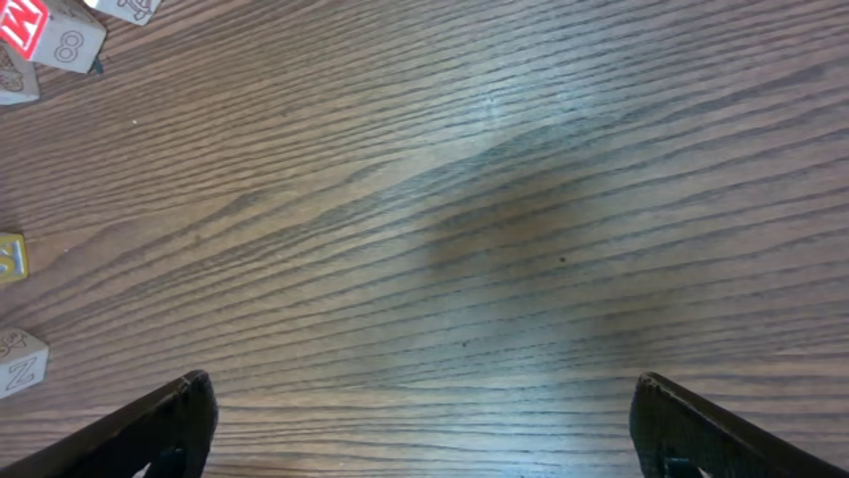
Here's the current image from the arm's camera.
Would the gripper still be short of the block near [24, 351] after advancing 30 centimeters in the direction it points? nope
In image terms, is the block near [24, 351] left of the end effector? yep
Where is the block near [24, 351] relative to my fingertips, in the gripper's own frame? 26.4 centimeters left, 11.5 centimeters down, 15.2 centimeters forward
